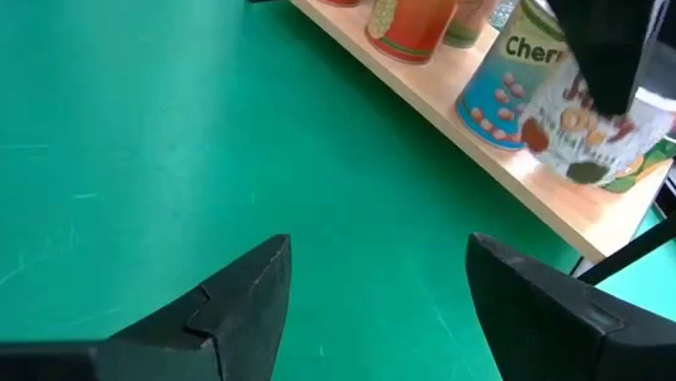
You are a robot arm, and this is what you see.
Would the point at (304, 268) be more than 100 mm from the camera in this shot? True or false? -> true
I'd like to know the distance between the point at (213, 90) and the point at (144, 105). -> 52 mm
Relative to the camera, is the point at (10, 139) nearer than the point at (574, 320)? True or false? -> false
From this vantage point, how far off is the point at (588, 204)? -> 294 mm
Quick one: depth of the point at (290, 185)? -> 287 mm
distance camera the point at (144, 105) -> 295 mm
What is the Euclidean distance between the point at (574, 320) and the point at (304, 268)? -> 197 mm
